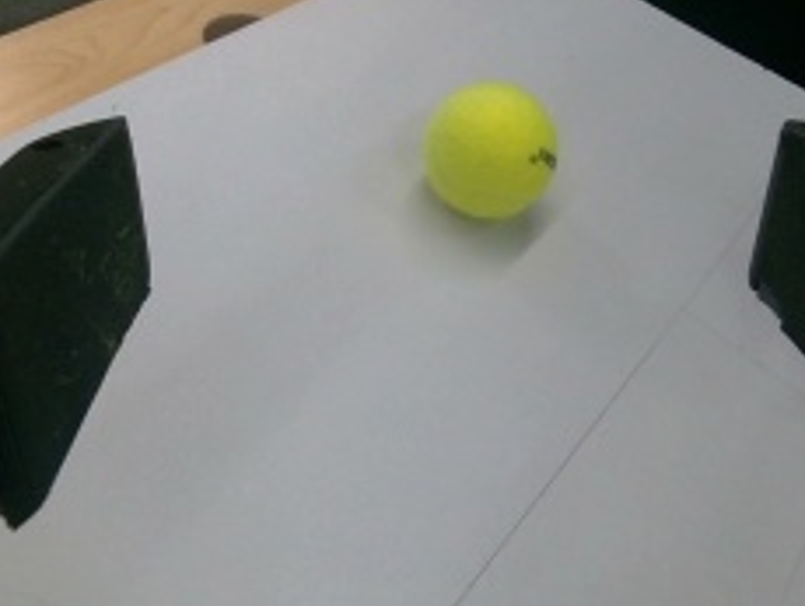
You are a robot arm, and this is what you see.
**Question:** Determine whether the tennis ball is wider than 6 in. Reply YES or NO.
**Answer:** NO

